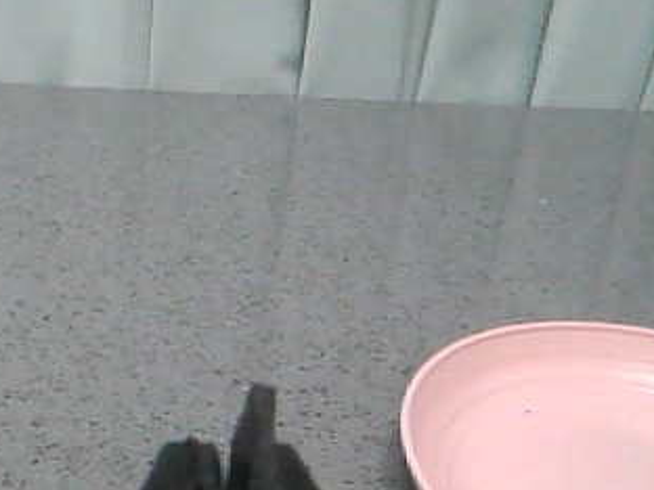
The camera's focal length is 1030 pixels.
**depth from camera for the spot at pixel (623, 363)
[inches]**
17.5

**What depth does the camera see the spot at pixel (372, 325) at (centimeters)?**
47.9

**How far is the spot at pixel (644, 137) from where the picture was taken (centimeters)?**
79.8

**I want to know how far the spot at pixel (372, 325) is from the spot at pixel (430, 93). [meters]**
0.384

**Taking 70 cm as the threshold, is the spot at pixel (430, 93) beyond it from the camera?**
Yep.

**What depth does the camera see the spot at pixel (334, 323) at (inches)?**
18.8

